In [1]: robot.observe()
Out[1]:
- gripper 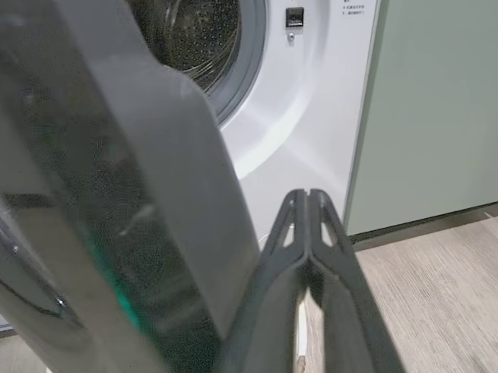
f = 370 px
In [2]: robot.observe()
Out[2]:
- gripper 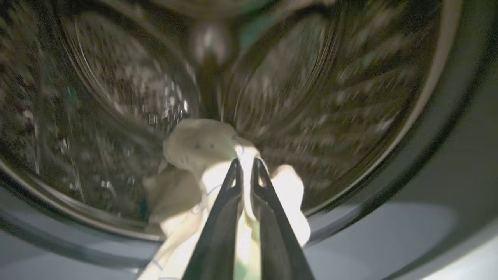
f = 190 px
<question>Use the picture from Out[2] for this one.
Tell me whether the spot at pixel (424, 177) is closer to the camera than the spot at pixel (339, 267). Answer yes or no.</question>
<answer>yes</answer>
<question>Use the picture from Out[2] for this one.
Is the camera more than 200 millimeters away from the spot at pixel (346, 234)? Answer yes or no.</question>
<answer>no</answer>
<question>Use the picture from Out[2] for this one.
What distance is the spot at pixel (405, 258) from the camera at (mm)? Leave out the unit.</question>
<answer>116</answer>
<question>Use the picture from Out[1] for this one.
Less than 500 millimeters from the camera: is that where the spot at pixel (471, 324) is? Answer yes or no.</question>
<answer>no</answer>
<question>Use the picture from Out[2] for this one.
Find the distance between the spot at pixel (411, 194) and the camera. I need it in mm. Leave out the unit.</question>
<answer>117</answer>
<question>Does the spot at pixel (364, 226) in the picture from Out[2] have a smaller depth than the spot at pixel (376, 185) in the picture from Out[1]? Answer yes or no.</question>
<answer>yes</answer>
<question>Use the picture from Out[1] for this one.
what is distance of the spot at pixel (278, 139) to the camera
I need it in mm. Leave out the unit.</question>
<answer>514</answer>
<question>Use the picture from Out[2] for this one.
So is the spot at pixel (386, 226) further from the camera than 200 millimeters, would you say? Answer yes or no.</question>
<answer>no</answer>
